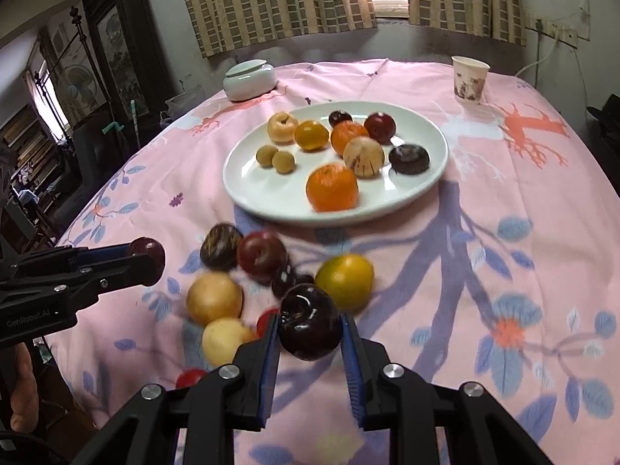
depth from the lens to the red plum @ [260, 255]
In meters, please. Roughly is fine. Approximately 0.19 meters.
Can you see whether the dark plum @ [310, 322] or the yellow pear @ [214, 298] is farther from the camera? The yellow pear is further.
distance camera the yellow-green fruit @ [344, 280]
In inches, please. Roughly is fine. Approximately 7 inches.
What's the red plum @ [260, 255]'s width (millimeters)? Just about 38 millimeters.
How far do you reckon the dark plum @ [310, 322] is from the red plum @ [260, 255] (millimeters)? I get 99 millimeters.
